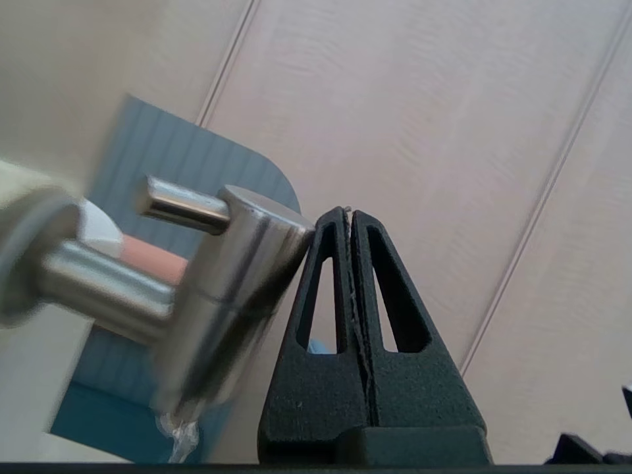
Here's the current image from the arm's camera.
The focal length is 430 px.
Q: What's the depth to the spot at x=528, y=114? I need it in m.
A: 1.053 metres
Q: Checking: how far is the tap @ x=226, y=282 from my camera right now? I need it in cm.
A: 10.2 centimetres
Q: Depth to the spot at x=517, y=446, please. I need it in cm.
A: 114.9 centimetres
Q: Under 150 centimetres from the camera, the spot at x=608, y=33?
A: Yep
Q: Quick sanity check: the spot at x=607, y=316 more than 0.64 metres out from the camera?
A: Yep
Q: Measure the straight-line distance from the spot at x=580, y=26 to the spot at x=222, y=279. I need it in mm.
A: 1257 millimetres
